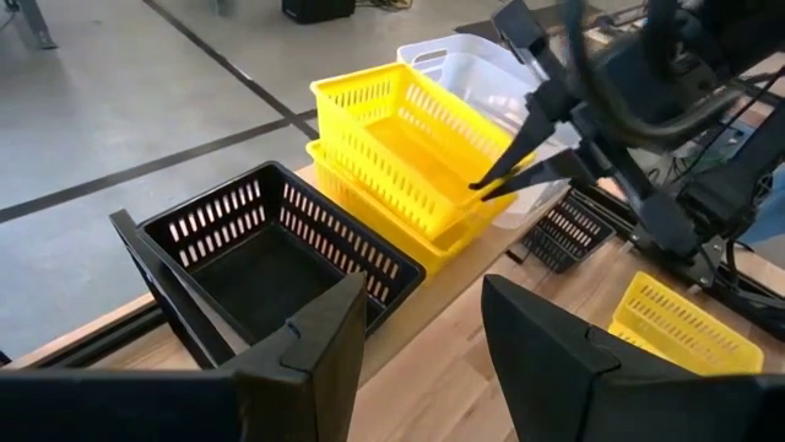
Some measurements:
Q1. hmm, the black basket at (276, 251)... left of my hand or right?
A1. Left

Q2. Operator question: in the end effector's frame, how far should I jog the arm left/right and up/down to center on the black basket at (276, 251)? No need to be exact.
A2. Left 108 mm, down 75 mm

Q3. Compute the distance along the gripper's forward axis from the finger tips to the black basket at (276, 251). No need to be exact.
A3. Around 200 mm

